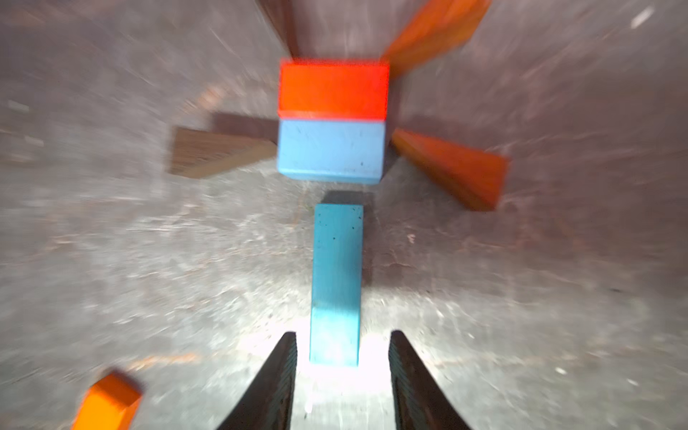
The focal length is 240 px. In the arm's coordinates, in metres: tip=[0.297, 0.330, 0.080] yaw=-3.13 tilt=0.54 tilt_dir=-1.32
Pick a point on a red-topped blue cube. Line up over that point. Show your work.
Red-topped blue cube: pixel (332, 121)
Going straight down, the gripper lands at: (352, 307)
Offset right in the picture ≈ -0.010 m
Offset up in the picture ≈ 0.097 m
Picture right, in the arm's axes = (cos(yaw), sin(yaw)) = (cos(-3.13), sin(-3.13)) = (-1.000, -0.012)
Picture up, in the arm's axes = (-sin(yaw), cos(yaw)) = (0.012, -1.000)
Move = offset right · picture right + offset up · picture up = -0.010 · (-1.000, -0.012) + 0.097 · (0.012, -1.000) = (0.011, -0.097) m
Goal = tip + move = (0.297, 0.330) + (0.011, -0.097) = (0.308, 0.233) m
Distance to move = √(0.011² + (-0.097)²) = 0.098 m
Already lined up (within 0.02 m)? 0.098 ≥ 0.02, so no
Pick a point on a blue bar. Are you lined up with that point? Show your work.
Blue bar: pixel (337, 283)
Going straight down, the gripper lands at: (352, 307)
Offset right in the picture ≈ -0.010 m
Offset up in the picture ≈ 0.013 m
Picture right, in the arm's axes = (cos(yaw), sin(yaw)) = (cos(-3.13), sin(-3.13)) = (-1.000, -0.012)
Picture up, in the arm's axes = (-sin(yaw), cos(yaw)) = (0.012, -1.000)
Move = offset right · picture right + offset up · picture up = -0.010 · (-1.000, -0.012) + 0.013 · (0.012, -1.000) = (0.010, -0.013) m
Goal = tip + move = (0.297, 0.330) + (0.010, -0.013) = (0.307, 0.317) m
Distance to move = √(0.010² + (-0.013)²) = 0.016 m
Lined up (within 0.02 m)? 0.016 < 0.02, so yes
